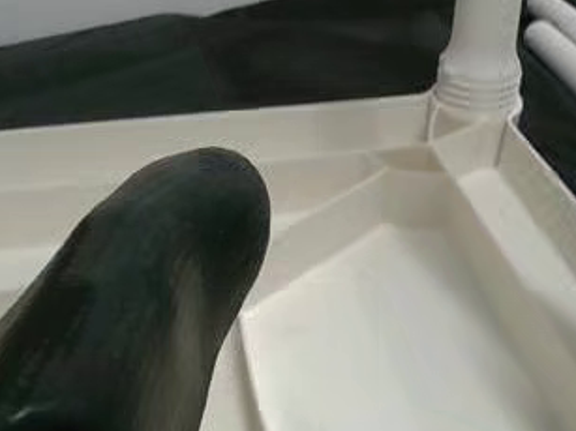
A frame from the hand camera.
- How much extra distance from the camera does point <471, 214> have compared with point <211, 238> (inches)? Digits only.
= 11.0
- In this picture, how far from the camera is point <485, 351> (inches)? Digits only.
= 12.7
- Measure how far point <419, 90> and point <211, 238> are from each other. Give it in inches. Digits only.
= 17.0
